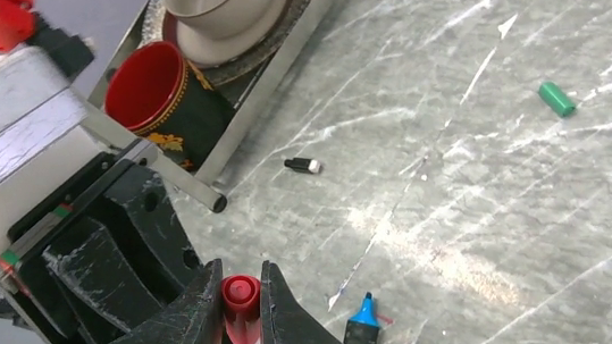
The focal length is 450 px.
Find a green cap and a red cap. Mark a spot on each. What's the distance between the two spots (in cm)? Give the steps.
Green cap: pixel (552, 95), depth ≈ 35.4 cm
Red cap: pixel (240, 290), depth ≈ 13.4 cm
Offset across the image ≈ 27.0 cm
Depth offset = 35.4 - 13.4 = 22.0 cm
Distance = sqrt(offset across the image^2 + depth offset^2) = sqrt(27.0^2 + 22.0^2) = 34.8 cm
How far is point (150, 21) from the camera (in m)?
0.639
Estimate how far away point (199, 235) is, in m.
0.525
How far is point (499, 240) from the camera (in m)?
0.346
